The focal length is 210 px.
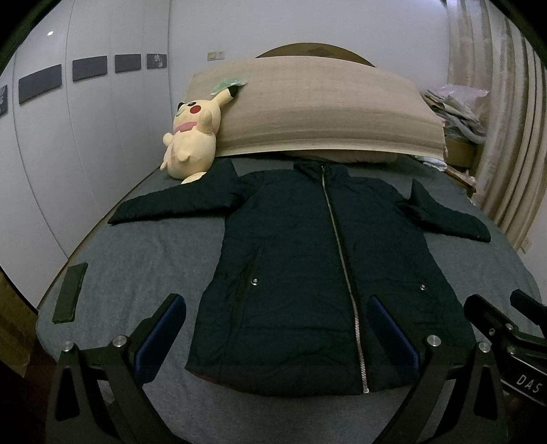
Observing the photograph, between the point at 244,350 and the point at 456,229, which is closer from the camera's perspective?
the point at 244,350

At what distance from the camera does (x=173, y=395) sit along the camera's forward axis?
187mm

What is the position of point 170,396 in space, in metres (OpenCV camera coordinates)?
(-0.138, 0.229, 0.185)

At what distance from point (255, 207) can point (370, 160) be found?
62.1 centimetres

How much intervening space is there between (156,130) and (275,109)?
4.092 ft

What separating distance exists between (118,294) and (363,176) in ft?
2.73

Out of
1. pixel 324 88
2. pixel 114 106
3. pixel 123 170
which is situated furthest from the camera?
pixel 123 170

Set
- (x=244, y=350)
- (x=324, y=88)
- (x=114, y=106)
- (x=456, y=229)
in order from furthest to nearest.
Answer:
(x=114, y=106) > (x=324, y=88) > (x=456, y=229) > (x=244, y=350)

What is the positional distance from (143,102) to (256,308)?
1.67m

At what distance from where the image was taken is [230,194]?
521mm

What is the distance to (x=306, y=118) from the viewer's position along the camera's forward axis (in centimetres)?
71.7

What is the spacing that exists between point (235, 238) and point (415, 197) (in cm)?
50.9

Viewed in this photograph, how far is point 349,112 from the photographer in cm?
69.3

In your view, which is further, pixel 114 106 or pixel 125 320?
pixel 114 106

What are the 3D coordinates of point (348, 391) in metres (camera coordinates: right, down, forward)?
(0.096, 0.214, 0.195)

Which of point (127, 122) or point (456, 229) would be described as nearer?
point (456, 229)

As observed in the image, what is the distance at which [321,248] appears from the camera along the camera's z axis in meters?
0.40

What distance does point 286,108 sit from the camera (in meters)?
0.71

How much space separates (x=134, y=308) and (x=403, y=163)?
47.29 inches

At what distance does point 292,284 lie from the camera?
0.34 meters

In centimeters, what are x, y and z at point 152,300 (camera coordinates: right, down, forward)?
(-21.1, 13.5, 31.0)

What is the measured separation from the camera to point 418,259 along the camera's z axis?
0.37 m

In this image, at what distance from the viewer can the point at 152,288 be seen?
0.33 m
